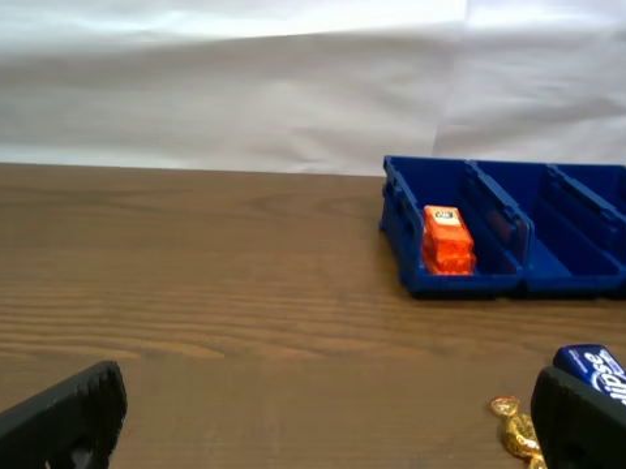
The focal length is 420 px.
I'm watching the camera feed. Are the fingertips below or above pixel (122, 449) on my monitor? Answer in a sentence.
In the image, the fingertips are above pixel (122, 449).

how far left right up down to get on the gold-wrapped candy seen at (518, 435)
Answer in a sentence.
Slide 12.0 centimetres to the right and 16.1 centimetres down.

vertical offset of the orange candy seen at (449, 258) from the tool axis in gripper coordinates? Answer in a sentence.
For the arm to point straight at the orange candy seen at (449, 258), its up/down shift in the tool frame is 12.7 centimetres down.

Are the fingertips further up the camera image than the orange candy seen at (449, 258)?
No.

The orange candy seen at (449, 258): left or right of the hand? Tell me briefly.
Hmm, right.

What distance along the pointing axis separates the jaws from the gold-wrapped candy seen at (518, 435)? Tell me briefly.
12.1 centimetres forward.

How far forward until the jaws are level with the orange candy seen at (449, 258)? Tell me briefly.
Approximately 29.0 centimetres.

